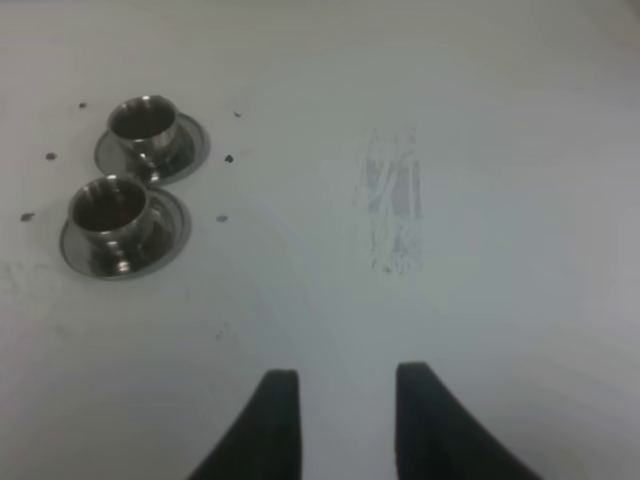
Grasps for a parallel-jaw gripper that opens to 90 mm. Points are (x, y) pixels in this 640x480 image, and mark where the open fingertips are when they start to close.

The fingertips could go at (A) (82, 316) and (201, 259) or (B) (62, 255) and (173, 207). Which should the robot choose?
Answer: B

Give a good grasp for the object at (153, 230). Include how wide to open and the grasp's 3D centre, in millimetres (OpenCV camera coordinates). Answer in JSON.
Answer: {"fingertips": [[60, 262], [175, 214]], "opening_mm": 90, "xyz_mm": [-150, -5, 459]}

